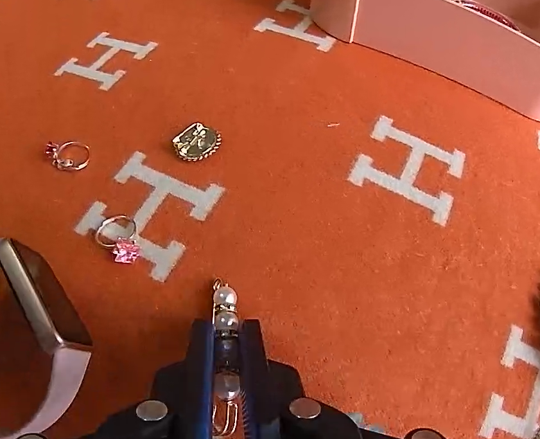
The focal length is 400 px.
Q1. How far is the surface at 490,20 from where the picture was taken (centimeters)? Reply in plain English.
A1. The surface at 490,20 lies at roughly 15.5 centimeters from the camera.

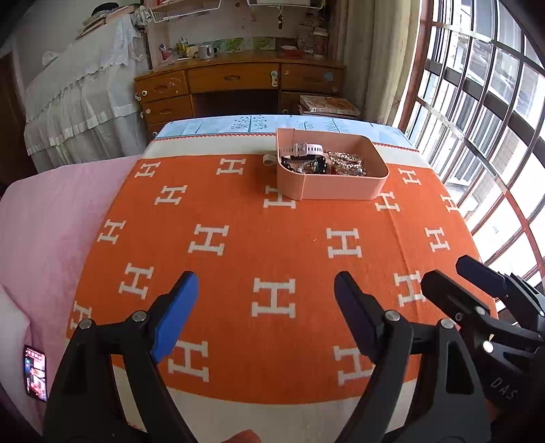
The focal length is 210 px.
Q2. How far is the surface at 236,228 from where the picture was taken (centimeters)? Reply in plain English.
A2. The surface at 236,228 lies at roughly 27.1 centimeters from the camera.

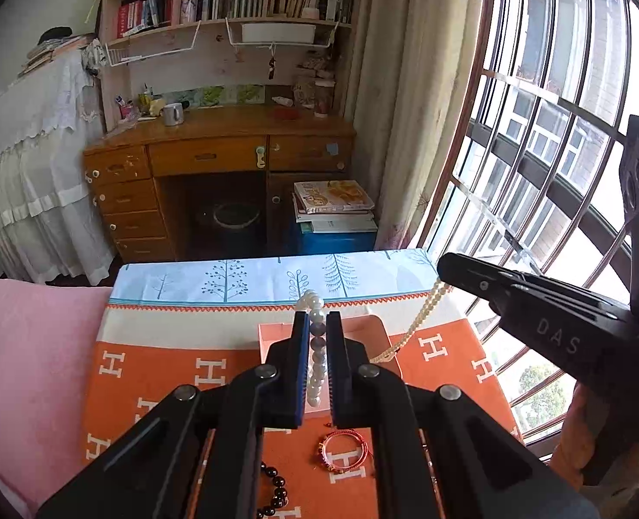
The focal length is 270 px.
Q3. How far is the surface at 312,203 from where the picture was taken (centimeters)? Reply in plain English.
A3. The surface at 312,203 lies at roughly 84.1 centimeters from the camera.

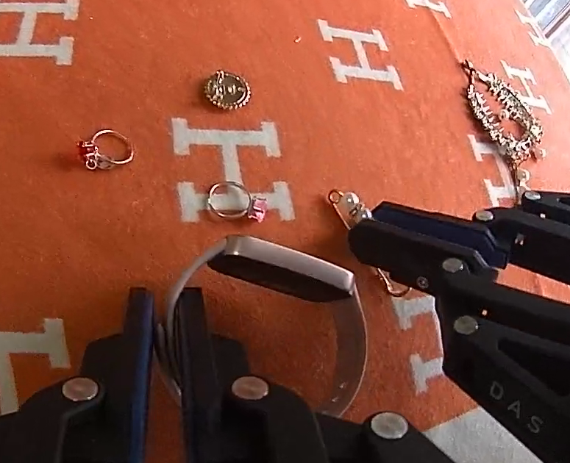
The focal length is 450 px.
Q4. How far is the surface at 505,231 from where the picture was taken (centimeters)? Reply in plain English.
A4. The surface at 505,231 lies at roughly 16.0 centimeters from the camera.

